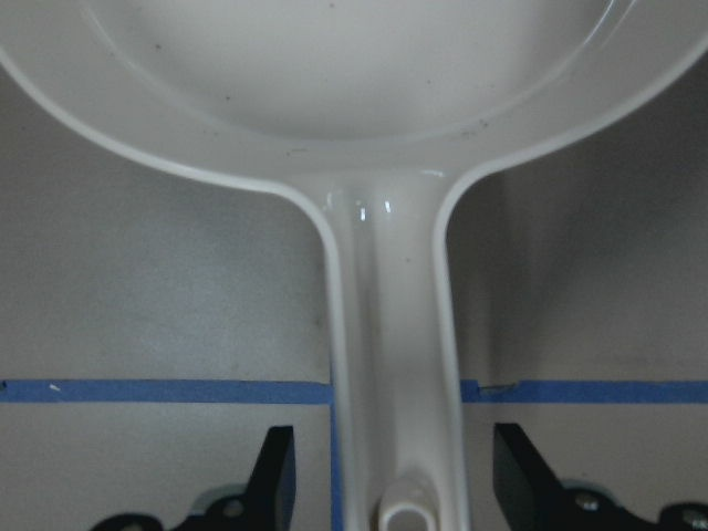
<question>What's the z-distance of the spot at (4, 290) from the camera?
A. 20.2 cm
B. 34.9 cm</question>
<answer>A.</answer>
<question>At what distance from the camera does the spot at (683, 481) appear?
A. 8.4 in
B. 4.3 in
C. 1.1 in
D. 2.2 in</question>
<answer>A.</answer>
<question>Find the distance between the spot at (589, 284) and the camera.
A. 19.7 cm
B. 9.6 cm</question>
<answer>A.</answer>
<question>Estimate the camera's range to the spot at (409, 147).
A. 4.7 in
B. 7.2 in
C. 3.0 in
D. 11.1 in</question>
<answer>B.</answer>
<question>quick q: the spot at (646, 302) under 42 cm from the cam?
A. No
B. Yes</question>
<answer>B.</answer>
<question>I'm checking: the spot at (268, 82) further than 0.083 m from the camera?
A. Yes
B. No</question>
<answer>A.</answer>
